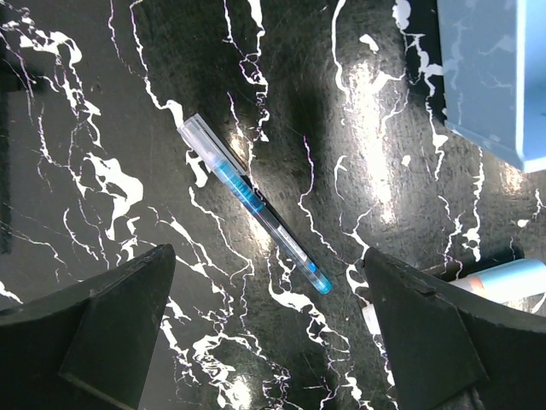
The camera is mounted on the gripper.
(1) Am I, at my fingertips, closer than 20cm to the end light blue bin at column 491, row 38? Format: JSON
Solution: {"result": true}
